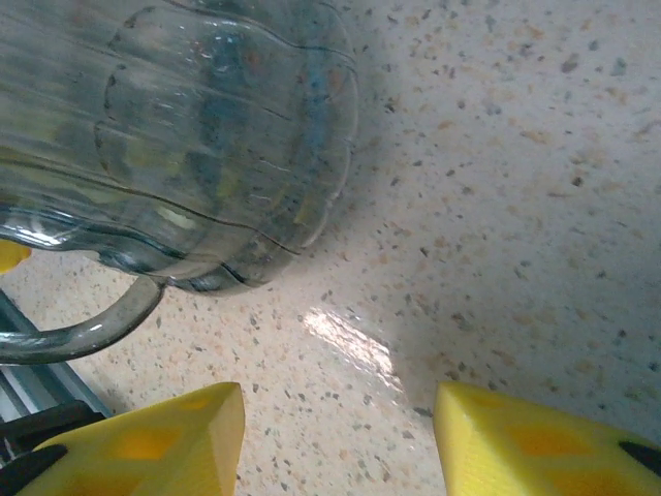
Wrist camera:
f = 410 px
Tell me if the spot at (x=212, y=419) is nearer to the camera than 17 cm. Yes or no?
Yes
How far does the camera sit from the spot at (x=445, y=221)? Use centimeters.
11.0
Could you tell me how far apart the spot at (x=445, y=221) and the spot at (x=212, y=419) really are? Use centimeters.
7.5
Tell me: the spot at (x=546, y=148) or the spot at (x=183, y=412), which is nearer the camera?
spot at (x=183, y=412)
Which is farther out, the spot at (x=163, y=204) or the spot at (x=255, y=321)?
spot at (x=255, y=321)
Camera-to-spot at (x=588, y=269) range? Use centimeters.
9.2
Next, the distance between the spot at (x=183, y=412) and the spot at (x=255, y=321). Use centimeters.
7.3
